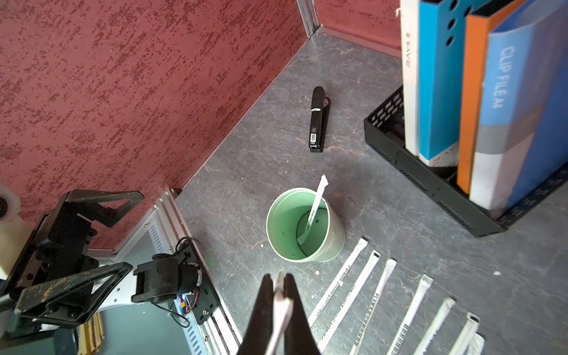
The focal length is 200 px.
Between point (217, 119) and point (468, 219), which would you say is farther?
point (217, 119)

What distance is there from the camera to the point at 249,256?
49.0 centimetres

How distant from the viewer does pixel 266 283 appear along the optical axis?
92 mm

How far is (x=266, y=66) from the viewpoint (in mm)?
679

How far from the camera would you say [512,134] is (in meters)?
0.19

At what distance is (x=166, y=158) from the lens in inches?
24.81

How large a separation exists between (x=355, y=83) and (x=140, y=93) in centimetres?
54.9

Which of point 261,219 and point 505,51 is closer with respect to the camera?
point 505,51

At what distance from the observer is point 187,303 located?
0.51 m

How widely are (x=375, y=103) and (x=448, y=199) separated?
260 millimetres

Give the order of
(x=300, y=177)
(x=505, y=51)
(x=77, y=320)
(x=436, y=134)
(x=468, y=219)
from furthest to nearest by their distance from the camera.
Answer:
(x=300, y=177)
(x=468, y=219)
(x=436, y=134)
(x=77, y=320)
(x=505, y=51)

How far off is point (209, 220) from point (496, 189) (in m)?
0.59

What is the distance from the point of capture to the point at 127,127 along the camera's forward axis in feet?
1.69

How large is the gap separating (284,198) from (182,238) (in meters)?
0.41

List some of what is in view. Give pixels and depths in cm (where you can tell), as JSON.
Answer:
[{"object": "black stapler", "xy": [317, 120], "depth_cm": 48.6}, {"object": "mint-green cup", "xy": [336, 237]}]

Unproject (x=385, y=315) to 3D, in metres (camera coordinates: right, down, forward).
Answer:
(0.184, 0.231, 0.347)

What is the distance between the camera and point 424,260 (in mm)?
351

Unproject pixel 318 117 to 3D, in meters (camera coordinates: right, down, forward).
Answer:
(0.094, -0.127, 0.485)
